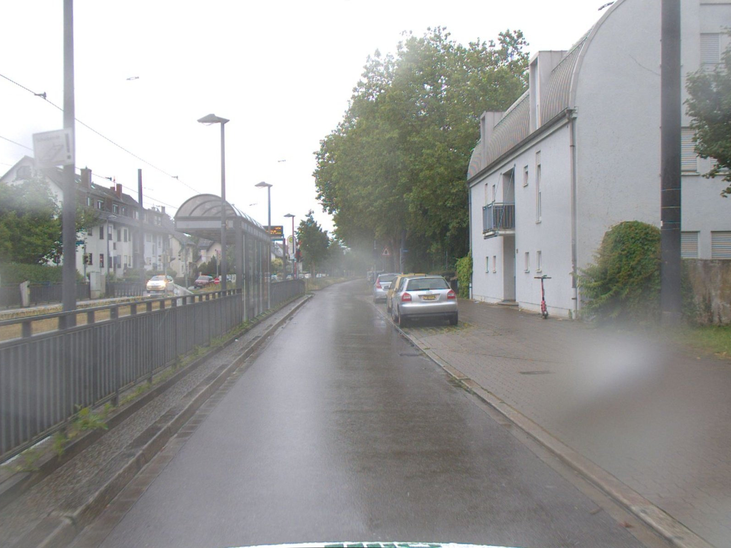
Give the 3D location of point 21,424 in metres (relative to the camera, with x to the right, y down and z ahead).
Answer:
(-2.27, 0.95, 4.80)

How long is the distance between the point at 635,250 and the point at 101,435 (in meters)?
13.5

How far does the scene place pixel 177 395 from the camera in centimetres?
860

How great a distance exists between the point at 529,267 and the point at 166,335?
765 inches

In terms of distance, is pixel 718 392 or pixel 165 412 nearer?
pixel 165 412

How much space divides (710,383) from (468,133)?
1212 inches

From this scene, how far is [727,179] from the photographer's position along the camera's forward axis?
13.6 m

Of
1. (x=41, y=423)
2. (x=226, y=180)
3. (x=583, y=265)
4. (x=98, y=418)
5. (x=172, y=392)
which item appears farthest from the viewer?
(x=583, y=265)

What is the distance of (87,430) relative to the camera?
609 centimetres

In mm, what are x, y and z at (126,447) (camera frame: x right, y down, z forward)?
(-1980, 1368, 6061)

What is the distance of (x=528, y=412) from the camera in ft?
26.9

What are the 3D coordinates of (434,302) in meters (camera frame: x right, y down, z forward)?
(1.95, 0.77, 21.01)

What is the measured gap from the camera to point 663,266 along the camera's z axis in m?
16.5

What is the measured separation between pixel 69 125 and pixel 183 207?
1146 cm

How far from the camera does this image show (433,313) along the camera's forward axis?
20.9 metres

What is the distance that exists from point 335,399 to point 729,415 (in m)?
4.37

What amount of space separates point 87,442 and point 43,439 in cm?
60

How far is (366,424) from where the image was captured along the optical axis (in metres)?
7.53

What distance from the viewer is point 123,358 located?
7275 mm

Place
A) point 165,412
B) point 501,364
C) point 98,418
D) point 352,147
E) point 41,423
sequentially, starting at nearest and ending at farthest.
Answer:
point 41,423, point 98,418, point 165,412, point 501,364, point 352,147

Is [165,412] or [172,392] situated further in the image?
[172,392]

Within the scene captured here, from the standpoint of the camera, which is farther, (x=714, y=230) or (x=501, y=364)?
(x=714, y=230)

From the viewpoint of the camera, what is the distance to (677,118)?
52.8ft
